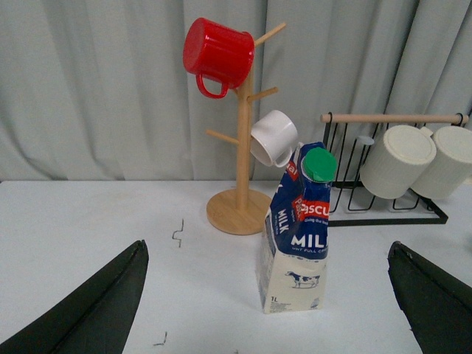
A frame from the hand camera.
Test item: indicate whether the cup at (274, 134) is located left or right of the gripper.
right

Tool tip moves 10 centimeters along its heading. Still short of the cup at (274, 134) afterwards?
Yes

tcp to the wooden mug tree along the approach axis, how far
(in centimeters) No need to be exact.
35

